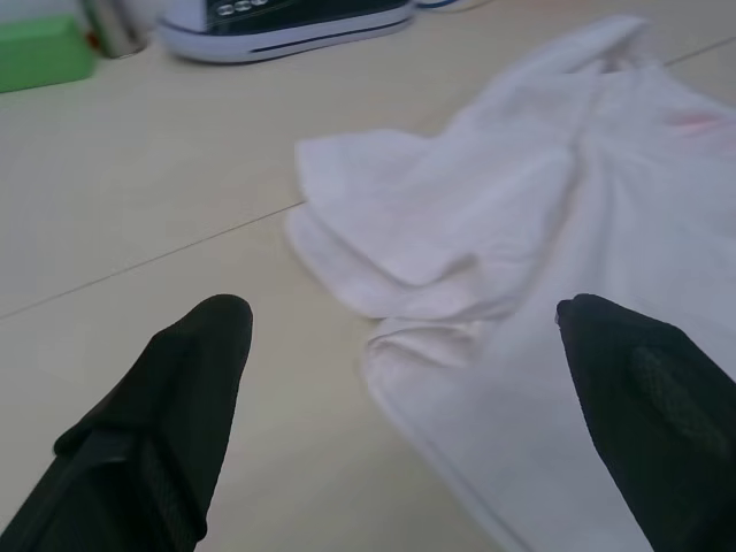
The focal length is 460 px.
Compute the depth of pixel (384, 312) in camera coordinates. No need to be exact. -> 23 cm
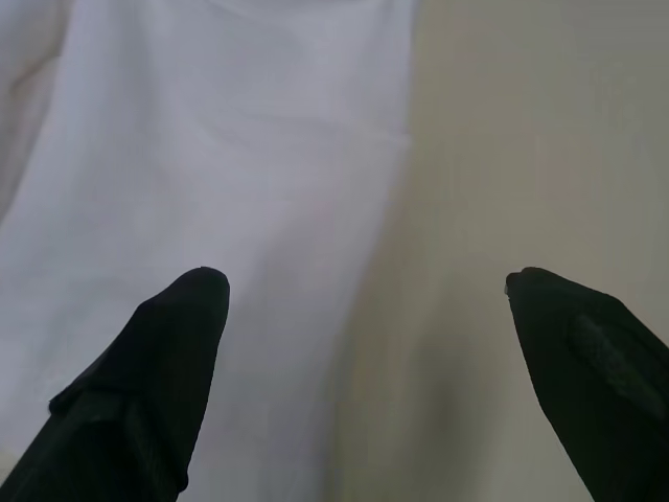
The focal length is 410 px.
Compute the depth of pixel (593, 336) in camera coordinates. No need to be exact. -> 7 cm
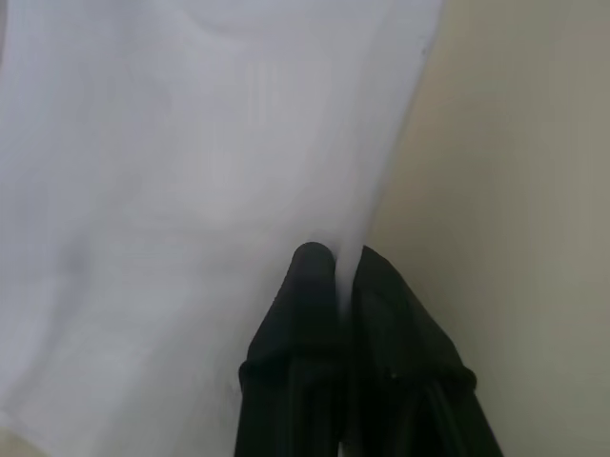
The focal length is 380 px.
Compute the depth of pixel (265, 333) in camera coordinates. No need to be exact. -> 7 cm
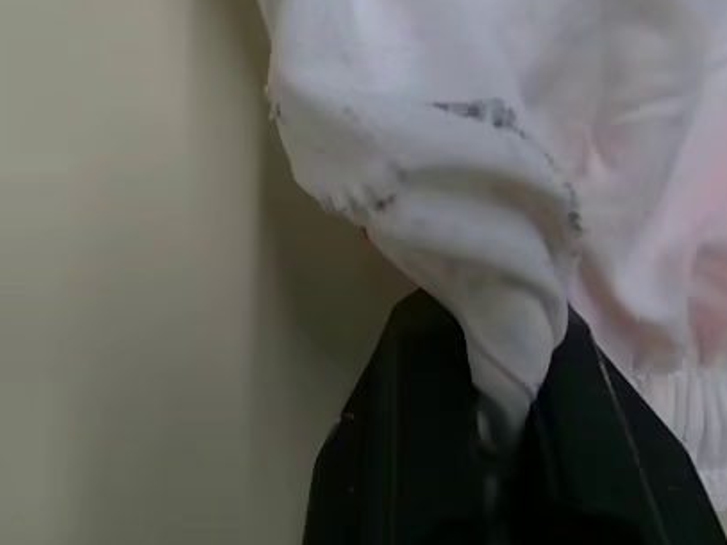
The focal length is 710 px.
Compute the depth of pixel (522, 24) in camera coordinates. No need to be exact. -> 8 cm
